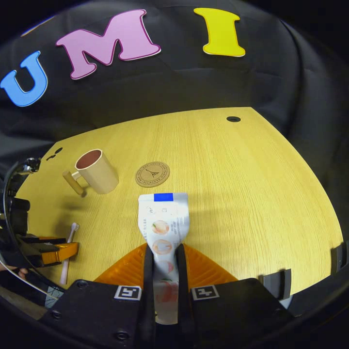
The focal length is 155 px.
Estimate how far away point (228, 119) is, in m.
0.515
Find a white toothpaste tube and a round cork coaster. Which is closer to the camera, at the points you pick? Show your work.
White toothpaste tube: at (162, 223), depth ≈ 12.9 cm
Round cork coaster: at (152, 174), depth ≈ 39.3 cm
Depths: 12.9 < 39.3
Answer: white toothpaste tube
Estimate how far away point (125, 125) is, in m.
0.660
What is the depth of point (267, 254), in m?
0.186
